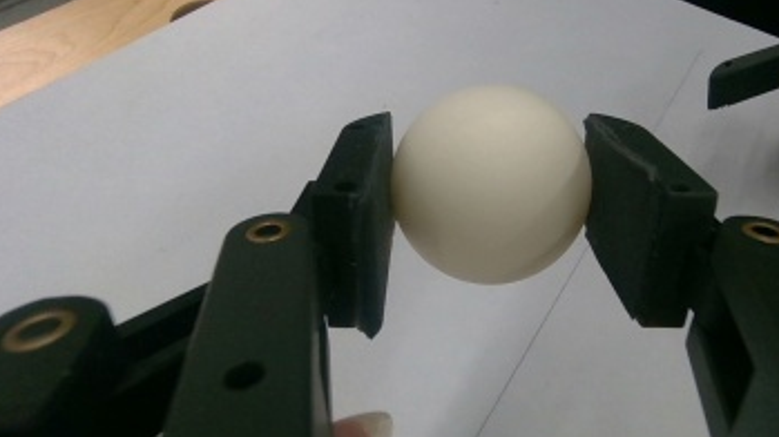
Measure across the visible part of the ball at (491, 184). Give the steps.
Real size ≈ 4.5 cm
Edge pixels: (491, 85), (491, 284)
Apparent size = 284 - 85 = 199 px
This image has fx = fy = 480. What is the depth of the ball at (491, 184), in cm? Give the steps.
Distance = focal length × real size / apparent size = 480 × 4.5 / 199 = 10.9 cm
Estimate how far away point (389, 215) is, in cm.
10.4
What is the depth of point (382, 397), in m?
0.192
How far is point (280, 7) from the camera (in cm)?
34.1
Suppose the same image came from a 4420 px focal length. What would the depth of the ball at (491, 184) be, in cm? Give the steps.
Distance = focal length × real size / apparent size = 4420 × 4.5 / 199 = 99.9 cm
